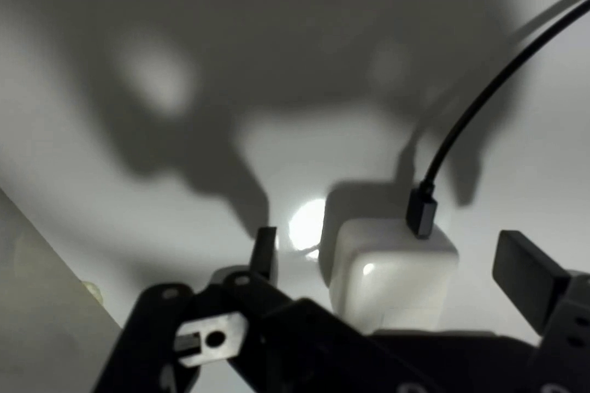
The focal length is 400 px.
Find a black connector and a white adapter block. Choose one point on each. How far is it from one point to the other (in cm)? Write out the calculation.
Black connector: pixel (420, 213), depth ≈ 15.1 cm
White adapter block: pixel (394, 269), depth ≈ 14.6 cm
Offset in the image plane ≈ 2.3 cm
Depth offset = 15.1 − 14.6 = 0.5 cm
Total distance = √(offset in the image plane² + depth offset²) = √(2.3² + 0.5²) = 2.4 cm
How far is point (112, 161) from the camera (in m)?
0.15
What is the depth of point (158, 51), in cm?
13.2
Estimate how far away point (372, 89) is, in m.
0.15
